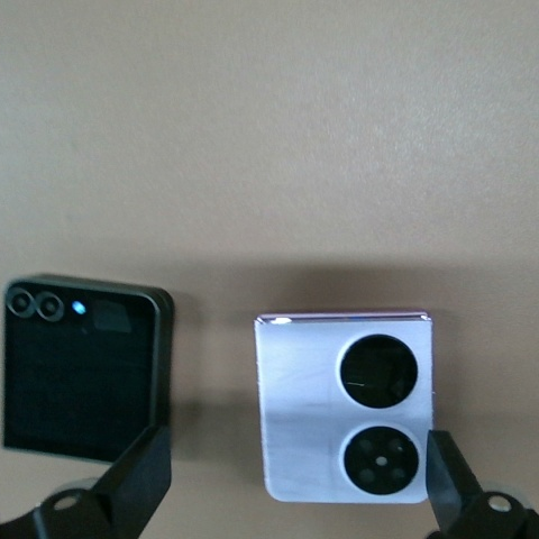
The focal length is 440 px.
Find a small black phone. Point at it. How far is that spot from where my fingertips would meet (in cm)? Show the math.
Where the fingertips would meet: at (299, 438), depth ~ 16.4 cm
Small black phone: at (88, 343), depth ~ 19.2 cm
Ahead = object depth - fingertip depth = 19.2 - 16.4 = 2.8 cm
Right of the fingertips ~ -9.6 cm
Down from the fingertips ~ -3.2 cm
Straight-line distance = sqrt(ahead**2 + right**2 + down**2) = sqrt(2.8**2 + (-9.6)**2 + (-3.2)**2) = 10.5 cm
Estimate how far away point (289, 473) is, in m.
0.192
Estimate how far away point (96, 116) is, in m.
0.190
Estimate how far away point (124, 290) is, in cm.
18.8
